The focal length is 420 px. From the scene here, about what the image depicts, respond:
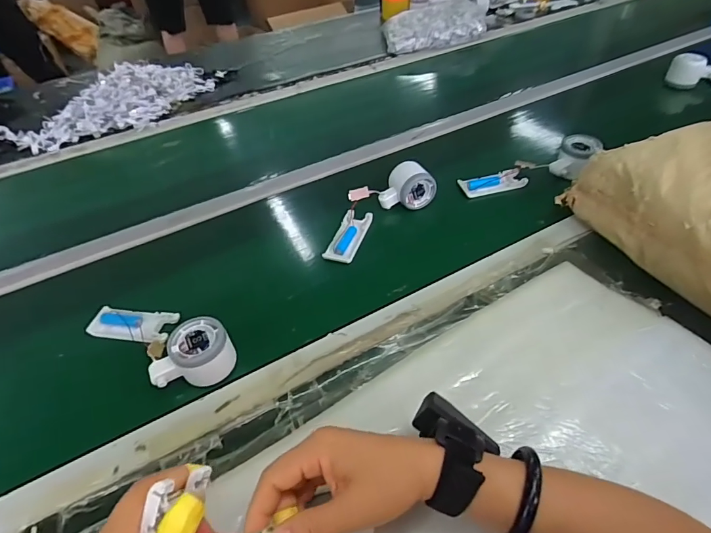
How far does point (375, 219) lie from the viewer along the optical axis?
0.62m

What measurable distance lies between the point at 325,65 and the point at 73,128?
22.87 inches

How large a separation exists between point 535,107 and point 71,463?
1.88 meters

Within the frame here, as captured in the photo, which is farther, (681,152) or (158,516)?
(681,152)

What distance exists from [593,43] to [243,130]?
44.06 inches

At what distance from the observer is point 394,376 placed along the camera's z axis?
0.43 metres

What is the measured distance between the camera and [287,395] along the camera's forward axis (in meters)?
0.43

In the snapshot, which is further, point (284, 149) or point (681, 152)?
point (284, 149)

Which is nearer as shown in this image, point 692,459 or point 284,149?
point 692,459

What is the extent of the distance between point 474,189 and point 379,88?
0.46 meters

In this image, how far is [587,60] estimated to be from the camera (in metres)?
1.26

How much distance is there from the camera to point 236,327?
1.674ft

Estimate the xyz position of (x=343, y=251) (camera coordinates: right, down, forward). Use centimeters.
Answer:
(-1.6, -2.0, 57.6)

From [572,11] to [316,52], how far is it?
0.77m

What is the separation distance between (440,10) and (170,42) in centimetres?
184.8

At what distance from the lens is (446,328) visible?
468 mm

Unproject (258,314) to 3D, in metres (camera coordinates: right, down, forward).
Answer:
(-0.120, 0.060, 0.523)

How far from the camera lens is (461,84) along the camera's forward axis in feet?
3.68

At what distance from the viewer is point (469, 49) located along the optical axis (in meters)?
1.08

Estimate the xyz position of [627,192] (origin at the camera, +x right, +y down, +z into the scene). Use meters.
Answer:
(0.327, -0.088, 0.488)

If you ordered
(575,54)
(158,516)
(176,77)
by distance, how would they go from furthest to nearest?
1. (575,54)
2. (176,77)
3. (158,516)

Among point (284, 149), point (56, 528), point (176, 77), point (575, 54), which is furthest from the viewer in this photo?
point (575, 54)

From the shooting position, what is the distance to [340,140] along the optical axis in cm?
85.6
